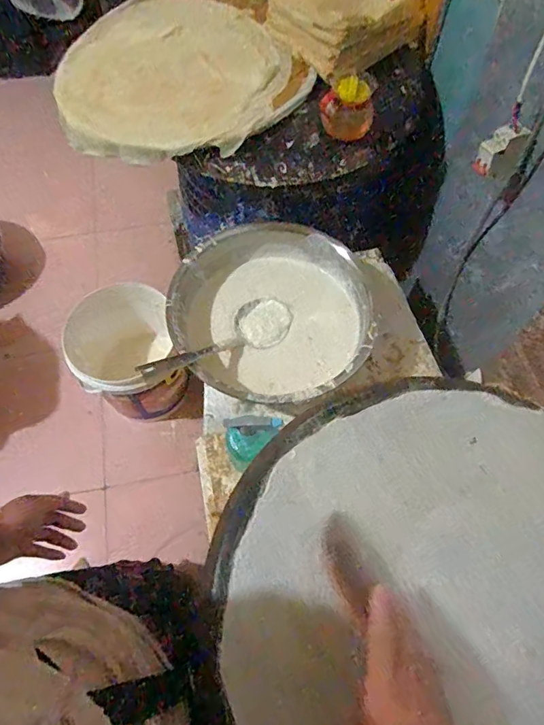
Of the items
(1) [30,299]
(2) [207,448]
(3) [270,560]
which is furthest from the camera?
(1) [30,299]

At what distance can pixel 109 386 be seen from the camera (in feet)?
3.912

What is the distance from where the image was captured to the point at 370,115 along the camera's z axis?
91.3 cm

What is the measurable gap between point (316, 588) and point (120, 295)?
1149 millimetres

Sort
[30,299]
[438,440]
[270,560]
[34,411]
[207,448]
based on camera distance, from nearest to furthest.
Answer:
[270,560] < [438,440] < [207,448] < [34,411] < [30,299]

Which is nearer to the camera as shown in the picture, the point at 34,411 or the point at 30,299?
the point at 34,411

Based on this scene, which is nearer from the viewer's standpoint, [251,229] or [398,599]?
[398,599]

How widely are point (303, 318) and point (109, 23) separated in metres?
0.735

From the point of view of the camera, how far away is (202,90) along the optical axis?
111.0 cm

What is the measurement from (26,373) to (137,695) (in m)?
1.370

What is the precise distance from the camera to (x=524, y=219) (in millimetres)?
860

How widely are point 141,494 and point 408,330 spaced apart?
2.994 ft

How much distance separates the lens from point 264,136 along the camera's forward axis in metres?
0.887

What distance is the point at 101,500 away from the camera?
4.519 ft

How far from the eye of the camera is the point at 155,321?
148.4cm

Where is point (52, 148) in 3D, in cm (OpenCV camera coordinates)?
(-79.4, -77.2, 166.7)

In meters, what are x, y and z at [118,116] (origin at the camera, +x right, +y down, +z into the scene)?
(-0.372, -0.596, 1.121)

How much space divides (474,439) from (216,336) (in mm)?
516

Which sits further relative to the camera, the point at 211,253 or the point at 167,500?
the point at 167,500

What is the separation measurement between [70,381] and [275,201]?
0.965m

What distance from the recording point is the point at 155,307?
145.6 centimetres

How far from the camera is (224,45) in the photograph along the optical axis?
40.16 inches

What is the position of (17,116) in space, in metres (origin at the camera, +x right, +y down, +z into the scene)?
(-0.851, -0.821, 1.543)
